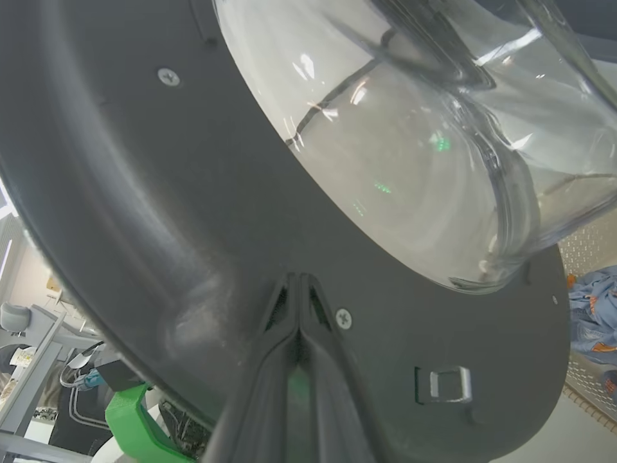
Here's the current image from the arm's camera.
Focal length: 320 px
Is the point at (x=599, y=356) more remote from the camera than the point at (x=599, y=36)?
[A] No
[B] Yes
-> [B]
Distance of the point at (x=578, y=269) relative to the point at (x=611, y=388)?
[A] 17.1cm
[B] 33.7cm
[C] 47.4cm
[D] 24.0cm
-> [A]
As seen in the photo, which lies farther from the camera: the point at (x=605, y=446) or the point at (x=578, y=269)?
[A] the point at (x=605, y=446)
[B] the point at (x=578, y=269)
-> [B]
